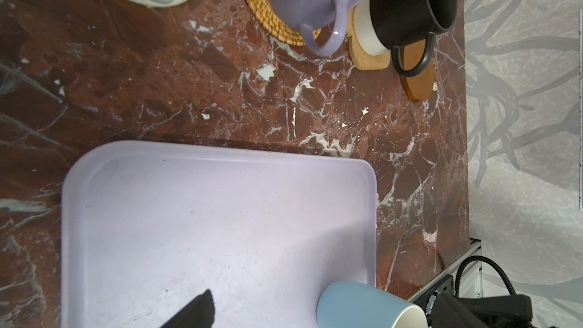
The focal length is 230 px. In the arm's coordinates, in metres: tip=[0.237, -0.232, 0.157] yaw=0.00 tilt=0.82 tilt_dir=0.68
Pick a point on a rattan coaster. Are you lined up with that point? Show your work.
Rattan coaster: pixel (266, 14)
Spot straight below the gripper: (215, 240)
Offset right in the image ≈ 0.046 m
Offset up in the image ≈ 0.210 m
Image right, in the arm's axes = (cos(yaw), sin(yaw)) = (cos(0.00), sin(0.00)) = (1.000, 0.000)
Image up, in the arm's axes = (-sin(yaw), cos(yaw)) = (0.000, 1.000)
Move = offset right × image right + offset up × image up = 0.046 × (1.000, 0.000) + 0.210 × (0.000, 1.000) = (0.046, 0.210) m
New position = tip + move = (0.237, -0.232) + (0.046, 0.210) = (0.283, -0.022) m
Length of the move = √(0.046² + 0.210²) = 0.215 m
Lined up (within 0.02 m)? 0.215 ≥ 0.02, so no
